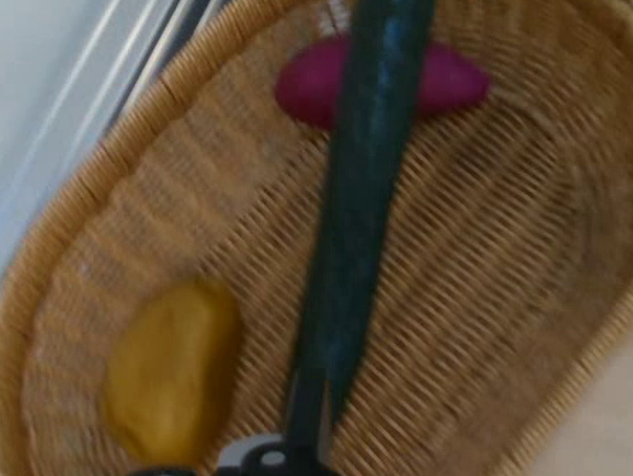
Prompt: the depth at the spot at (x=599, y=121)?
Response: 421 millimeters.

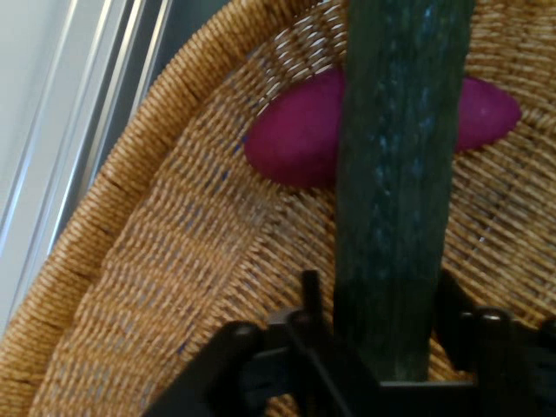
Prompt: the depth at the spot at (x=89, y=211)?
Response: 216 millimeters.

